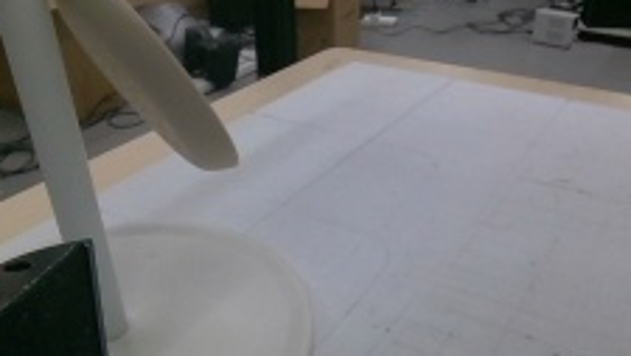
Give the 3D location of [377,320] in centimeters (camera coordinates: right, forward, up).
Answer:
(3.4, 32.7, -7.8)

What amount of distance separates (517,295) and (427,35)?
3.36m

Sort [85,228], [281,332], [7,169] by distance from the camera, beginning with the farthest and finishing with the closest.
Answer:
1. [7,169]
2. [281,332]
3. [85,228]

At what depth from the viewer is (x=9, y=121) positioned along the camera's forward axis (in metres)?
2.46

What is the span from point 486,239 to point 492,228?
17 mm

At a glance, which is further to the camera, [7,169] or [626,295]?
[7,169]

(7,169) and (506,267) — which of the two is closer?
(506,267)

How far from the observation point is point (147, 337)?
30.5cm

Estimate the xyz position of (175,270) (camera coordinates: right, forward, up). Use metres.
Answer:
(-0.082, 0.357, -0.055)

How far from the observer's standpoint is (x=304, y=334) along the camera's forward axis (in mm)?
303

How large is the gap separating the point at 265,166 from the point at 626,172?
0.949ft

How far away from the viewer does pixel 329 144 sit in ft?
1.75

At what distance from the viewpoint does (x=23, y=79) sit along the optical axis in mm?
236

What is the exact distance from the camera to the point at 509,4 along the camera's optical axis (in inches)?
165.17

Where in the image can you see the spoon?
[138,51]

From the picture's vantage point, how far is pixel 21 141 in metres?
2.29

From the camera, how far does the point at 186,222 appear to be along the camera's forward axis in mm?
422

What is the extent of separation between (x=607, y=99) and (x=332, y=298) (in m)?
0.44
